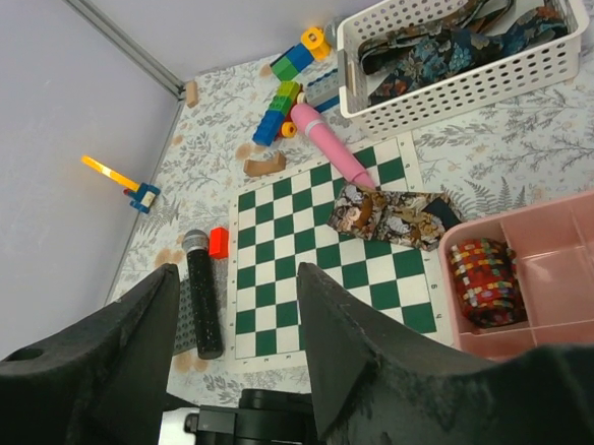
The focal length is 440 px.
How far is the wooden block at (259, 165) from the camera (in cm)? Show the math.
Physical size ≈ 8.0 cm
Opposite edges: (244, 170), (285, 159)
Size in pixels = √((285 − 244)² + (170 − 159)²) = 42 px
Depth = focal length × physical size / size in pixels = 440 × 8.0 / 42 = 83.8 cm
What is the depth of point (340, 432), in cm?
9.1
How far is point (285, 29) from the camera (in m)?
0.888
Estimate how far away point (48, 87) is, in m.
0.906
